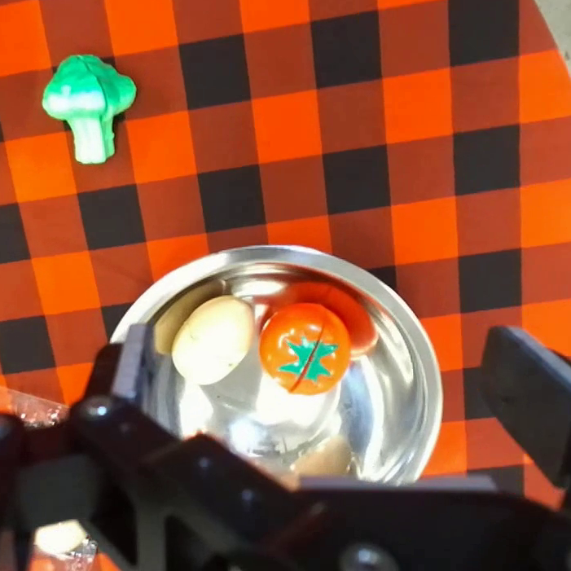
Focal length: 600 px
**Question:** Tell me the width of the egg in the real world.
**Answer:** Approx. 1.8 in.

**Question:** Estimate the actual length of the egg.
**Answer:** Approx. 2.5 in.

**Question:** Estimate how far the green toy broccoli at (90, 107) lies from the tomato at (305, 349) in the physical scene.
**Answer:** Approx. 7.5 in.

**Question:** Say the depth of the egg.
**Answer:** Approx. 14.9 in.

